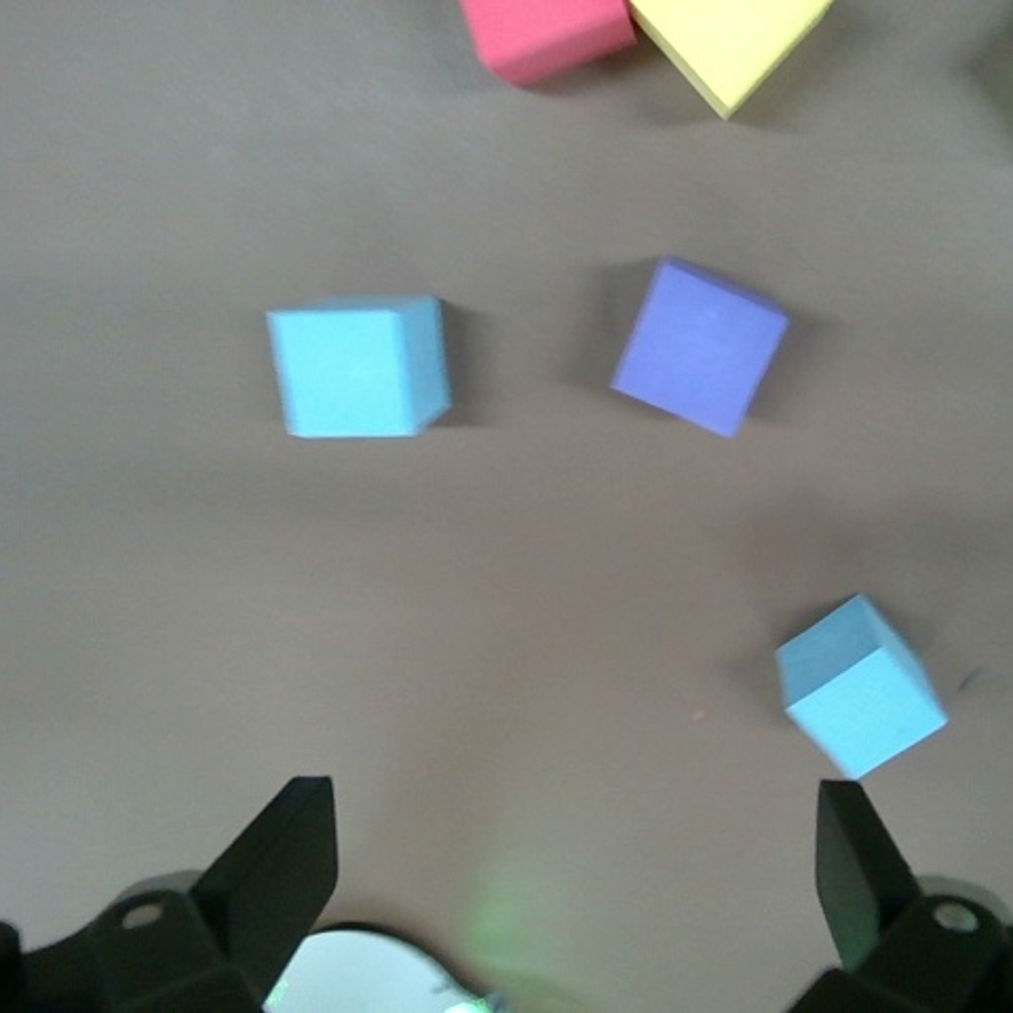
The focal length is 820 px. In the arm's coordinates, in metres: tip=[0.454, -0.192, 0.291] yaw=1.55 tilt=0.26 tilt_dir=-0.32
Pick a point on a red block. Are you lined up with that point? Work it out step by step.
Red block: pixel (528, 41)
Spot straight below the gripper: (649, 448)
Gap right in the picture ~ -0.044 m
Gap up in the picture ~ 0.187 m
Picture right, in the arm's axes = (cos(yaw), sin(yaw)) = (cos(1.55), sin(1.55)) = (0.021, 1.000)
Picture up, in the arm's axes = (-sin(yaw), cos(yaw)) = (-1.000, 0.021)
Move = gap right * picture right + gap up * picture up = -0.044 * (0.021, 1.000) + 0.187 * (-1.000, 0.021) = (-0.188, -0.040) m
Target = tip + move = (0.454, -0.192) + (-0.188, -0.040) = (0.266, -0.232) m
Length of the move = sqrt((-0.188)**2 + (-0.040)**2) = 0.192 m
Lined up (within 0.02 m)? 0.192 >= 0.02, so no
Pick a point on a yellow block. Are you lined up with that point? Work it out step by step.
Yellow block: pixel (727, 43)
Spot straight below the gripper: (649, 448)
Gap right in the picture ~ 0.036 m
Gap up in the picture ~ 0.184 m
Picture right, in the arm's axes = (cos(yaw), sin(yaw)) = (cos(1.55), sin(1.55)) = (0.021, 1.000)
Picture up, in the arm's axes = (-sin(yaw), cos(yaw)) = (-1.000, 0.021)
Move = gap right * picture right + gap up * picture up = 0.036 * (0.021, 1.000) + 0.184 * (-1.000, 0.021) = (-0.183, 0.040) m
Target = tip + move = (0.454, -0.192) + (-0.183, 0.040) = (0.271, -0.152) m
Length of the move = sqrt((-0.183)**2 + 0.040**2) = 0.187 m
Lined up (within 0.02 m)? 0.187 >= 0.02, so no
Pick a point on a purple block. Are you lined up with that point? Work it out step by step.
Purple block: pixel (708, 336)
Spot straight below the gripper: (649, 448)
Gap right in the picture ~ 0.031 m
Gap up in the picture ~ 0.068 m
Picture right, in the arm's axes = (cos(yaw), sin(yaw)) = (cos(1.55), sin(1.55)) = (0.021, 1.000)
Picture up, in the arm's axes = (-sin(yaw), cos(yaw)) = (-1.000, 0.021)
Move = gap right * picture right + gap up * picture up = 0.031 * (0.021, 1.000) + 0.068 * (-1.000, 0.021) = (-0.067, 0.032) m
Target = tip + move = (0.454, -0.192) + (-0.067, 0.032) = (0.387, -0.160) m
Length of the move = sqrt((-0.067)**2 + 0.032**2) = 0.074 m
Lined up (within 0.02 m)? 0.074 >= 0.02, so no
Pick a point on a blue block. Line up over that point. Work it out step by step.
Blue block: pixel (862, 697)
Spot straight below the gripper: (649, 448)
Gap right in the picture ~ 0.112 m
Gap up in the picture ~ -0.117 m
Picture right, in the arm's axes = (cos(yaw), sin(yaw)) = (cos(1.55), sin(1.55)) = (0.021, 1.000)
Picture up, in the arm's axes = (-sin(yaw), cos(yaw)) = (-1.000, 0.021)
Move = gap right * picture right + gap up * picture up = 0.112 * (0.021, 1.000) + (-0.117) * (-1.000, 0.021) = (0.119, 0.110) m
Target = tip + move = (0.454, -0.192) + (0.119, 0.110) = (0.573, -0.082) m
Length of the move = sqrt(0.119**2 + 0.110**2) = 0.162 m
Lined up before moving (within 0.02 m)? 0.162 >= 0.02, so no
